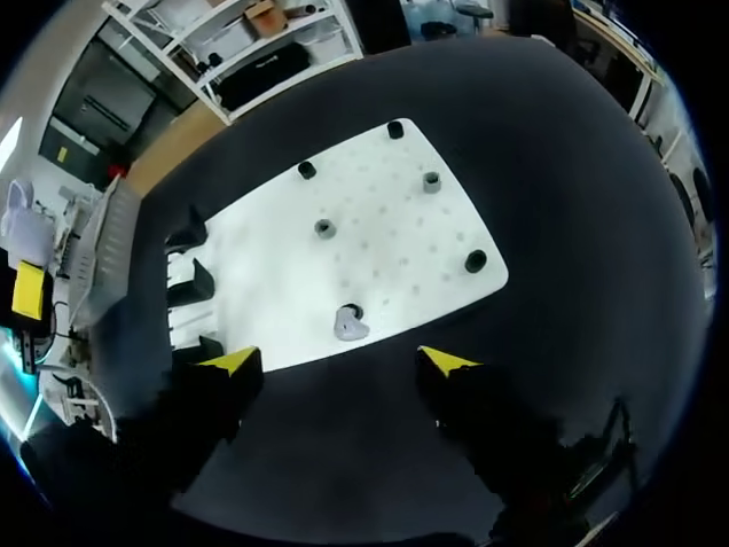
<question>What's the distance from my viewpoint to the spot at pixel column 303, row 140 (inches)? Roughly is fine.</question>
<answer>8 inches</answer>
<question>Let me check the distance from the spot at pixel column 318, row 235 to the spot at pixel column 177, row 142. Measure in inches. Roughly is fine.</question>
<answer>119 inches</answer>
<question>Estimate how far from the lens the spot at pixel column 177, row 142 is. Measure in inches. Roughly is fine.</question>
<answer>72 inches</answer>
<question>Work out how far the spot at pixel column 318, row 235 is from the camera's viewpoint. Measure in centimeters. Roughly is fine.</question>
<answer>17 centimeters</answer>
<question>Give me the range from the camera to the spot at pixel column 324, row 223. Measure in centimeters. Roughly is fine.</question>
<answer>16 centimeters</answer>
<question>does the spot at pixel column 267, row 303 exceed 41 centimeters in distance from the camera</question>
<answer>nope</answer>
